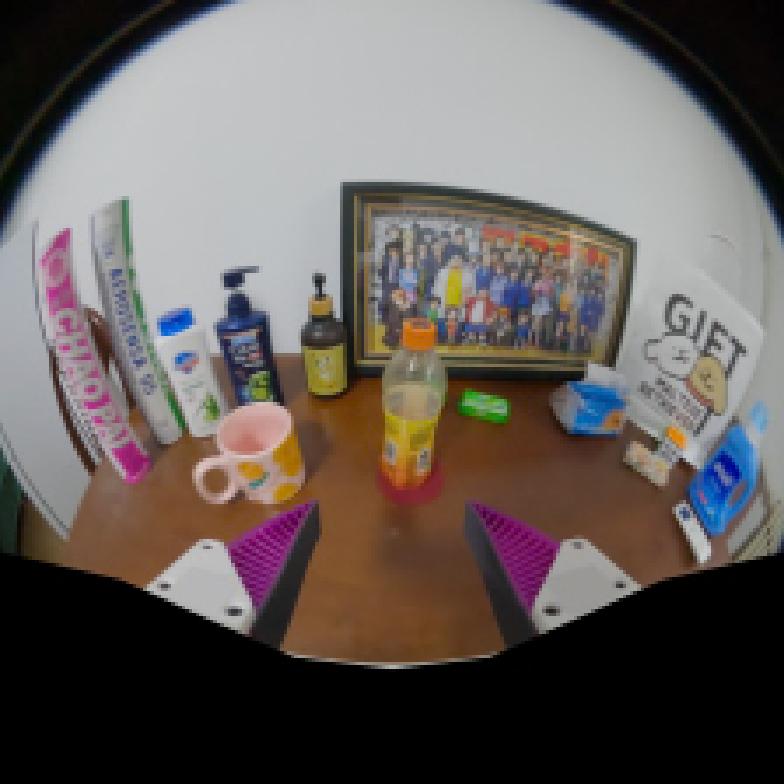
Q1. From the camera's view, which side of the pink mug should I push, left or right, to slide it away from the orange-capped bottle at (414, 411)?
A) right
B) left
A1. A)

Q2. To widen the gap between the orange-capped bottle at (414, 411) and the pink mug by moving only the pink mug, should it be shoved left or right in the image?
A) right
B) left
A2. B)

